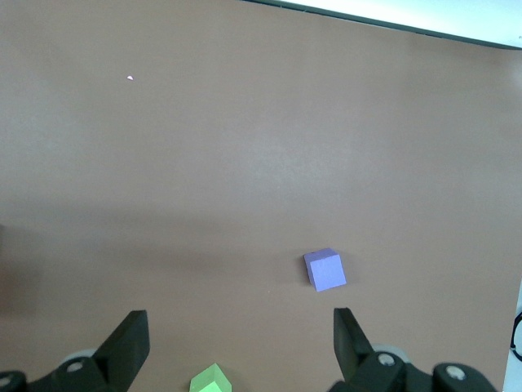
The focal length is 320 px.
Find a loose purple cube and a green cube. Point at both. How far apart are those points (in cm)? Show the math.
Loose purple cube: at (325, 269), depth ≈ 59.3 cm
Green cube: at (211, 380), depth ≈ 59.8 cm
Offset in the image plane ≈ 30.3 cm
Depth offset = 59.8 - 59.3 = 0.5 cm
Distance = sqrt(offset in the image plane^2 + depth offset^2) = sqrt(30.3^2 + 0.5^2) = 30.3 cm
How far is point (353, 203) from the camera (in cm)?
64.9
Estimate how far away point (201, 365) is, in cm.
64.5
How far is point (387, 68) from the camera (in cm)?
63.8
